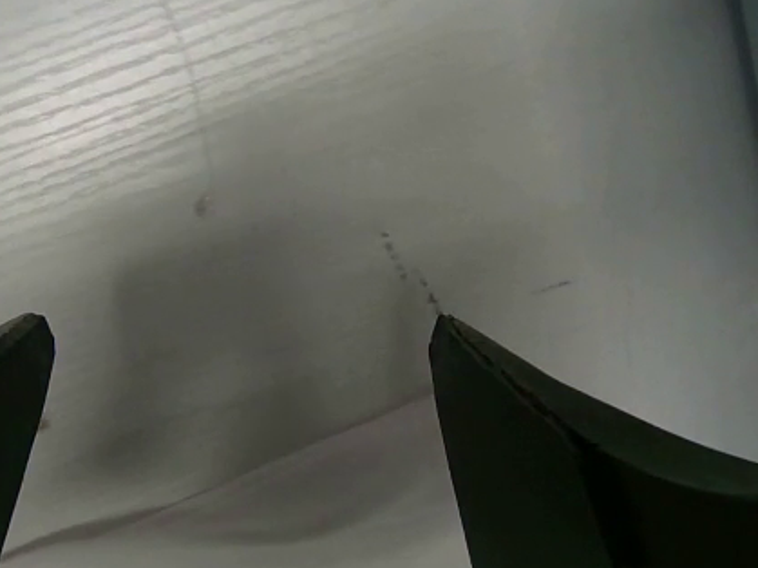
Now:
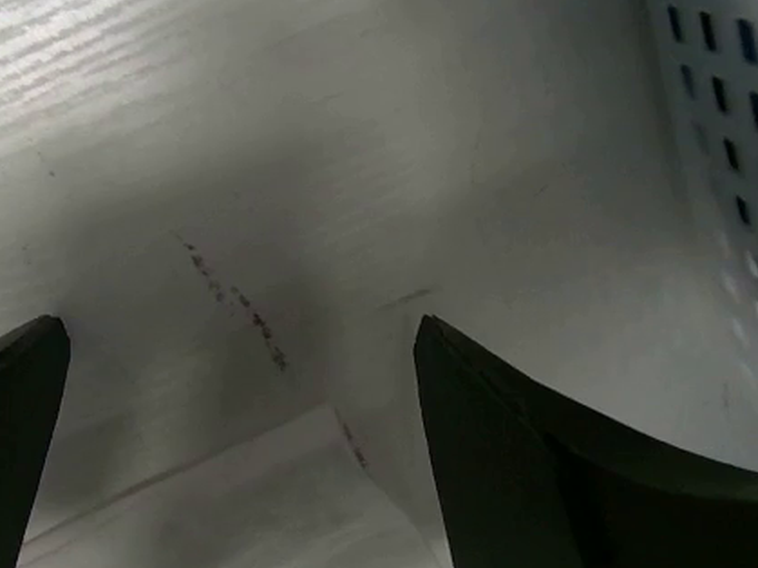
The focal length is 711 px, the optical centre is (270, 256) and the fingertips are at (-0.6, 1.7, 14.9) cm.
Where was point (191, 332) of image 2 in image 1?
[379, 305]
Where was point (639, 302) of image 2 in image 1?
[738, 302]
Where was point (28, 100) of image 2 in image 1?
[272, 112]
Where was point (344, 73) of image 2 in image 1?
[514, 104]
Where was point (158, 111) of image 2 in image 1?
[369, 125]
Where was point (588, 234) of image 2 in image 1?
[699, 240]
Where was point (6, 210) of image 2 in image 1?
[245, 197]
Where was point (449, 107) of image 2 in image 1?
[593, 134]
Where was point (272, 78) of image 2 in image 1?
[458, 105]
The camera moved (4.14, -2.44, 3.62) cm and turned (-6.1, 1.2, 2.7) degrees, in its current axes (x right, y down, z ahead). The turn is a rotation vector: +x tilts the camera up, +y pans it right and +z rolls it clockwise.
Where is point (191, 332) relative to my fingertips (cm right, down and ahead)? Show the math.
Match in image 1: (379, 305)
Lens distortion: small
Without the rotation = (379, 305) rotated by (6.1, -1.2, -2.7) degrees = (364, 224)
Parallax in x = 364 − 191 = 173 px
Pixels from centre = 364 − 270 = 94 px
Depth = (focal length × move right − pixels from centre × move ahead) / parallax = (711 × 4.14 − 94 × 3.62) / 173 = (2943.54 − 340.28) / 173 = 2603.26 / 173 = 15.0 cm
Right of the camera = (x − centre x) × depth / focal length = (191 − 270) × 15.0 / 711 = -1.7 cm
Down from the camera = (y − centre y) × depth / focal length = (332 − 256) × 15.0 / 711 = 1.6 cm
Offset = (right, down, depth) − fingertips = (-1.7, 1.6, 15.0) − (-0.6, 1.7, 14.9) = (-1.1, -0.1, 0.1) cm
Between the fingers? yes
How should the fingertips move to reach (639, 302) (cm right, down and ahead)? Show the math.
Match in image 1: (738, 302)
Lens distortion: small
Without the rotation = (738, 302) rotated by (6.1, -1.2, -2.7) degrees = (717, 205)
Parallax in y = 205 − 302 = -97 px
Pixels from centre = 205 − 256 = -51 px
Depth = (focal length × move down − pixels from centre × move ahead) / parallax = (711 × (-2.44) − (-51) × 3.62) / (-97) = (-1734.84 − (-184.62)) / (-97) = -1550.22 / (-97) = 16.0 cm
Right of the camera = (x − centre x) × depth / focal length = (639 − 270) × 16.0 / 711 = 8.3 cm
Down from the camera = (y − centre y) × depth / focal length = (302 − 256) × 16.0 / 711 = 1.0 cm
Offset = (right, down, depth) − fingertips = (8.3, 1.0, 16.0) − (-0.6, 1.7, 14.9) = (8.9, -0.7, 1.1) cm
Between the fingers? no
